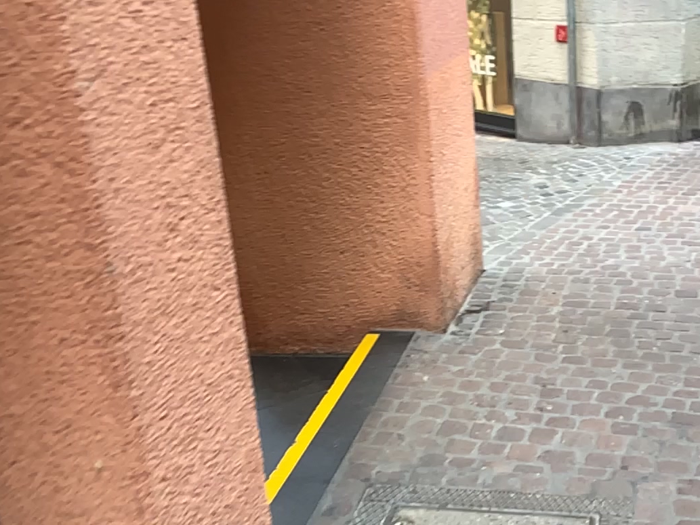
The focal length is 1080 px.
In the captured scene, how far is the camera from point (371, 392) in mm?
3733

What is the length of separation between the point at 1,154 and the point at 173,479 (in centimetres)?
61

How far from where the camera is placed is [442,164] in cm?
421

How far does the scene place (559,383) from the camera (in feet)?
12.2

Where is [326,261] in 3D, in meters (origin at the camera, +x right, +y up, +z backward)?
(-0.09, 0.01, -4.34)

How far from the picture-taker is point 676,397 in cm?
352

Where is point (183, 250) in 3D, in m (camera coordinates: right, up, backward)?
(-0.29, 0.02, -1.90)

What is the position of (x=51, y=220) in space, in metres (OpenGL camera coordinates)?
(-0.46, 0.07, -1.71)

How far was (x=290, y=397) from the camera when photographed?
4021 millimetres

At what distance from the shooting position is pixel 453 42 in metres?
4.29

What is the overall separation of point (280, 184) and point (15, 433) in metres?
2.50

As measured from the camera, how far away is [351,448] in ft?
10.9

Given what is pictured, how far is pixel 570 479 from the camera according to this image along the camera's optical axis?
3.05 metres

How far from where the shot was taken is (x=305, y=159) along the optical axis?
4.21 metres
